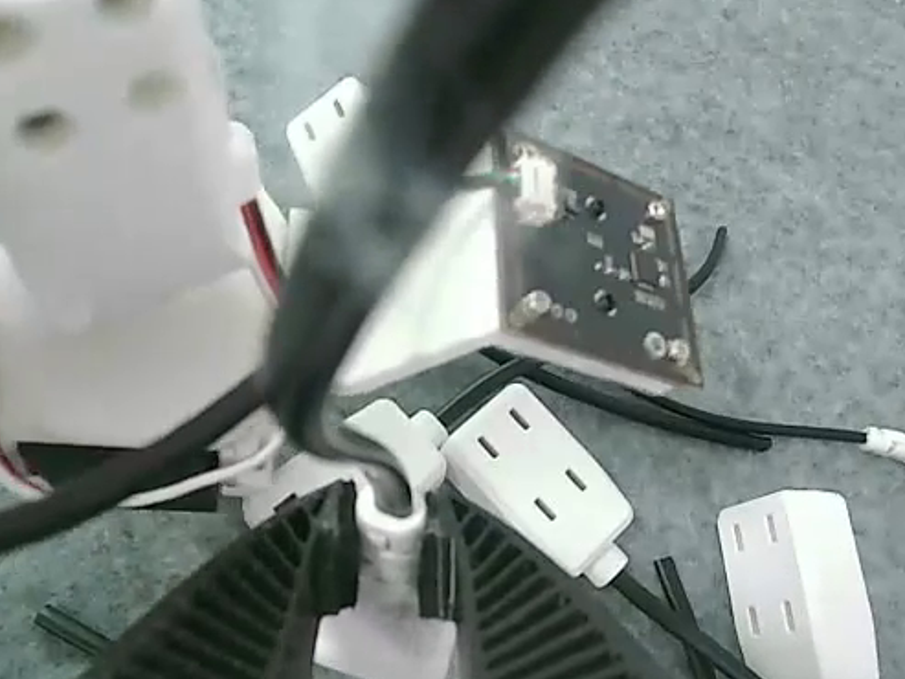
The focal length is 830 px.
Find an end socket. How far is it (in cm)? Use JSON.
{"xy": [788, 599], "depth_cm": 21.0}
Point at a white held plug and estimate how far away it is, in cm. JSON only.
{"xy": [390, 542], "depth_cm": 12.2}
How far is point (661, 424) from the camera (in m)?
0.25
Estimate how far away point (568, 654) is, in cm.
9.2
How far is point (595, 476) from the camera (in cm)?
22.1
